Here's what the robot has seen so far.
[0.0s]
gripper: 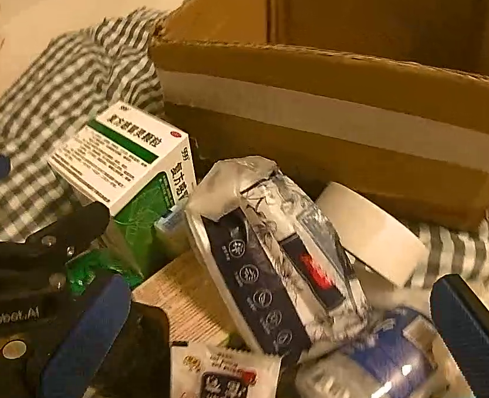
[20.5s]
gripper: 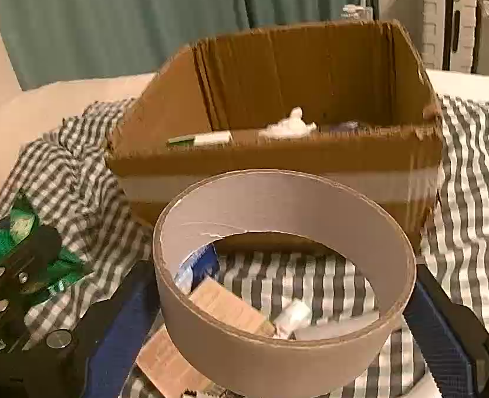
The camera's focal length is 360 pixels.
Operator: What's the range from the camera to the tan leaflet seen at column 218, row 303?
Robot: approx. 28.9 cm
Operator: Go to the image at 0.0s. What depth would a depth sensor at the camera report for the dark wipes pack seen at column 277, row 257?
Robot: approx. 20.7 cm
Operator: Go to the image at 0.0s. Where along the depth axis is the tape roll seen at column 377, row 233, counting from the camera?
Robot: approx. 21.4 cm
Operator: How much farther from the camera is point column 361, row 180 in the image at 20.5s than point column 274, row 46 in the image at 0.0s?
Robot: 4.5 cm
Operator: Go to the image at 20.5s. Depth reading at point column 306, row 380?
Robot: approx. 8.7 cm
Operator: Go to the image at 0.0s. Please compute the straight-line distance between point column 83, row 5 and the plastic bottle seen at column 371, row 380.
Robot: approx. 90.7 cm
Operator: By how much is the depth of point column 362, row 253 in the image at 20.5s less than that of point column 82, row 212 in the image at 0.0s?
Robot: 3.2 cm
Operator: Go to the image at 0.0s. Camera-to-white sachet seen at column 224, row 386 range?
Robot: approx. 20.2 cm
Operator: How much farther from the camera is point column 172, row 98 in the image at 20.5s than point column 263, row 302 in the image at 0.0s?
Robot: 19.7 cm
